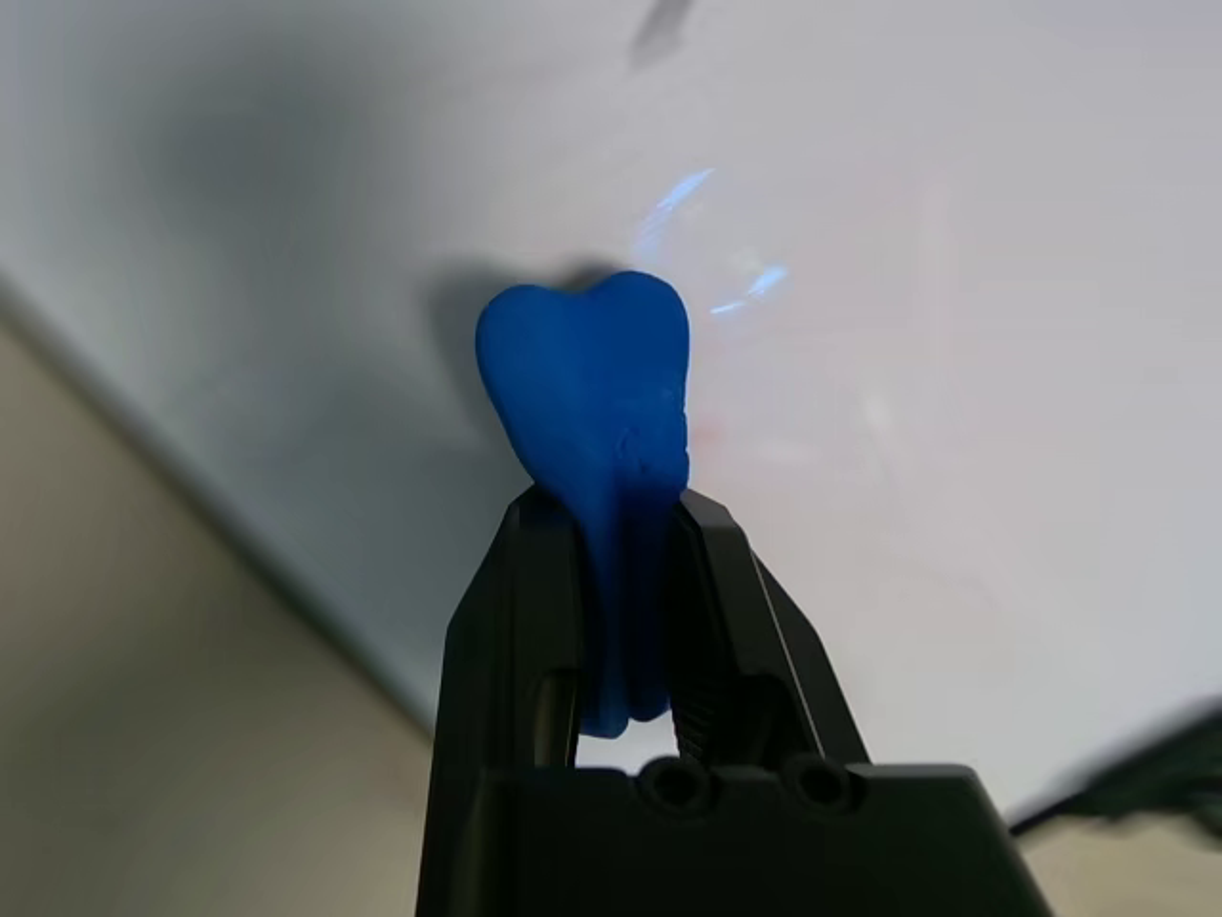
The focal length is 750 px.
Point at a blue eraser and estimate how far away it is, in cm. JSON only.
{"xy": [583, 371], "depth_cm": 11.7}
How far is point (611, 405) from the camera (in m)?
0.120
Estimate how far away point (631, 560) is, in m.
0.118
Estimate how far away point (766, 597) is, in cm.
9.7
